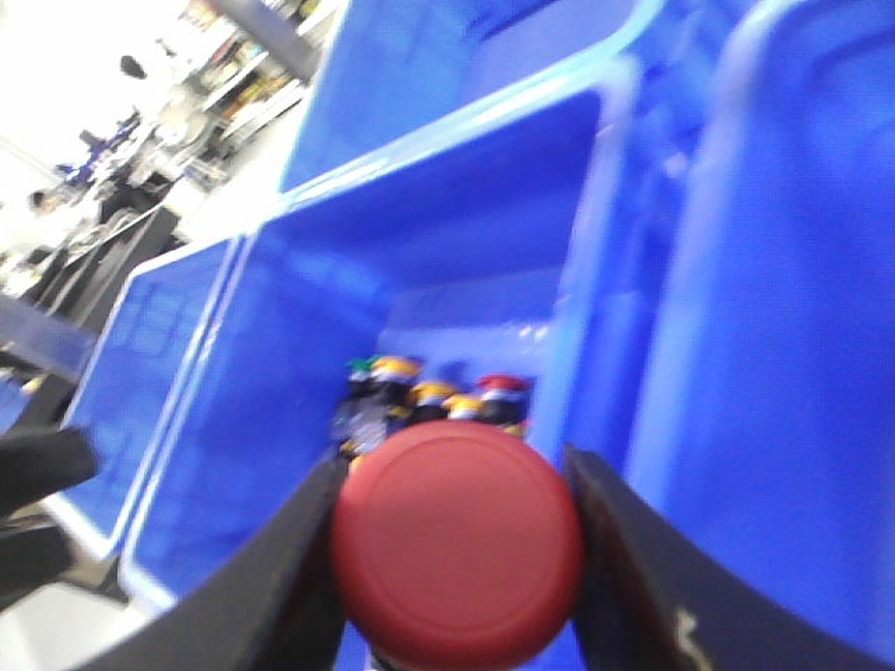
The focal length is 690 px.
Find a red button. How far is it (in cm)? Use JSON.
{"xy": [459, 543], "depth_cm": 9.8}
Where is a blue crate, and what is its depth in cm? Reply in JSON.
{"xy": [418, 292], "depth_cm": 67.9}
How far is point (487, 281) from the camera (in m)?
0.602
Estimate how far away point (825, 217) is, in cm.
28.7
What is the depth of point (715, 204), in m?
0.247
